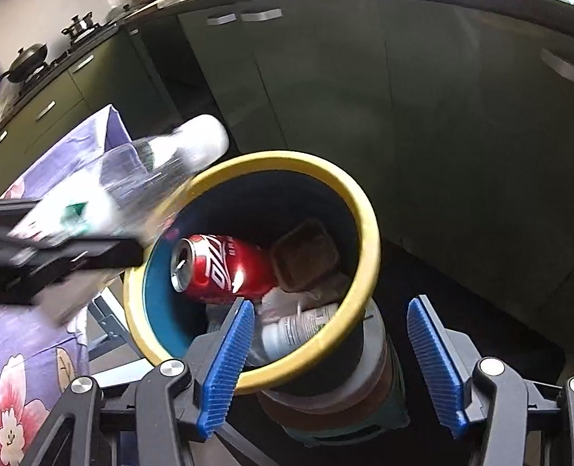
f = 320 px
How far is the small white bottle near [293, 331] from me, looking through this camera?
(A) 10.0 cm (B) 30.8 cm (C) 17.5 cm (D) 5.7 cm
(B) 30.8 cm
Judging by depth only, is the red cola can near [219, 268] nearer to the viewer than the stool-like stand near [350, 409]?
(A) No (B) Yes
(B) Yes
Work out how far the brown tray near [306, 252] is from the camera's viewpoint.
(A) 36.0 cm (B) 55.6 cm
(A) 36.0 cm
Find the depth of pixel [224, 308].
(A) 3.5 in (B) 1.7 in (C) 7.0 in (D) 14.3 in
(D) 14.3 in
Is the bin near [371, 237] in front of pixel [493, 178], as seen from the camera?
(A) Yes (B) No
(A) Yes
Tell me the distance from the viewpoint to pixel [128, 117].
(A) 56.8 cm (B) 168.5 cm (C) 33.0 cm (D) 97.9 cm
(B) 168.5 cm
